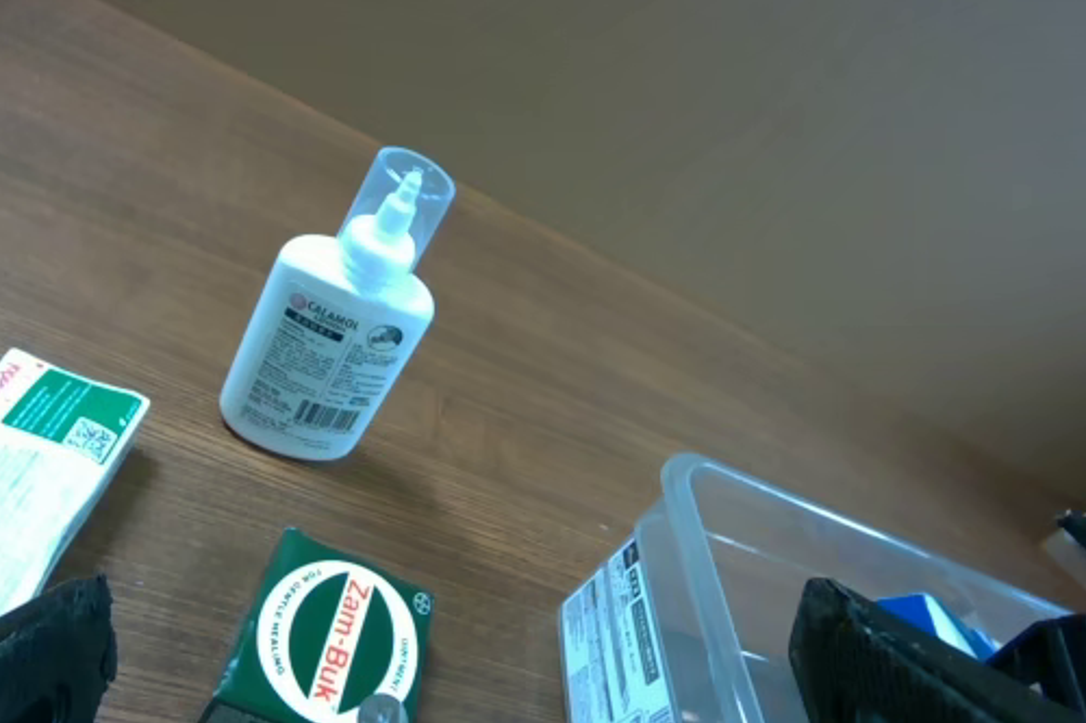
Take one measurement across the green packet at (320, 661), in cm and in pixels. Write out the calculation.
Physical size ≈ 6.1 cm
Edges: (242, 627), (415, 703)
Apparent size = sqrt((415 - 242)^2 + (703 - 627)^2) = 189 px
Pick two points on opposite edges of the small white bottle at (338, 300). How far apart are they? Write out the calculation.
Physical size ≈ 6.0 cm
Edges: (274, 268), (418, 340)
Apparent size = sqrt((418 - 274)^2 + (340 - 268)^2) = 161 px
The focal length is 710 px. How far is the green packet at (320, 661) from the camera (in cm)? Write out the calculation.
Depth = focal length * physical size / apparent size = 710 * 6.1 / 189 = 22.9 cm
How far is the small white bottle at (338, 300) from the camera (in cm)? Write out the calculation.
Depth = focal length * physical size / apparent size = 710 * 6.0 / 161 = 26.5 cm
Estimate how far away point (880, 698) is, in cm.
7.7
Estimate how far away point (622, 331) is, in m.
0.563
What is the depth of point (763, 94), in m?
0.564
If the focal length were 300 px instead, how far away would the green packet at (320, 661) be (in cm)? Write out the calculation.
Depth = focal length * physical size / apparent size = 300 * 6.1 / 189 = 9.7 cm
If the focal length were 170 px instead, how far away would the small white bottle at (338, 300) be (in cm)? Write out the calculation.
Depth = focal length * physical size / apparent size = 170 * 6.0 / 161 = 6.3 cm
